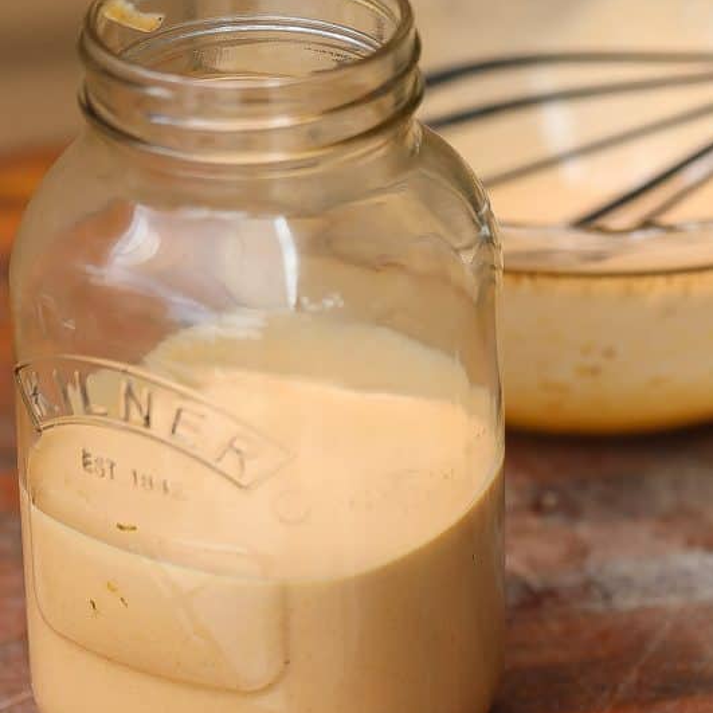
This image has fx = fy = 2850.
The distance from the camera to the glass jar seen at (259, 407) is 57.2cm.
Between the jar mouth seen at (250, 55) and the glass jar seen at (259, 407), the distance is 7.5cm.
